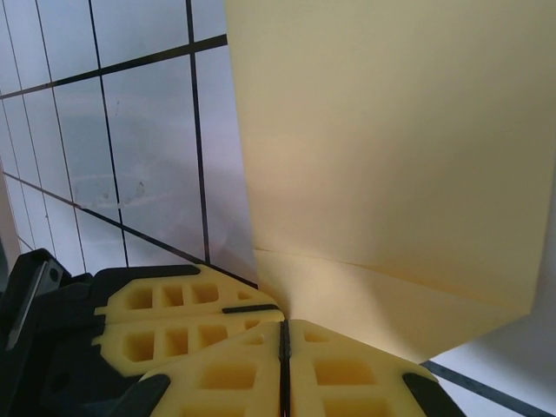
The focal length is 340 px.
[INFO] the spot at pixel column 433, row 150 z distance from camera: 87 mm
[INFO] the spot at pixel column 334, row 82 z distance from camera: 102 mm
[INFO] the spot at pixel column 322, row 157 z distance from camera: 111 mm
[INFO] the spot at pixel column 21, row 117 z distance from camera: 366 mm
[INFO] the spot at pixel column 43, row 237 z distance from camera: 415 mm
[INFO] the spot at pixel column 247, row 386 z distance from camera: 70 mm
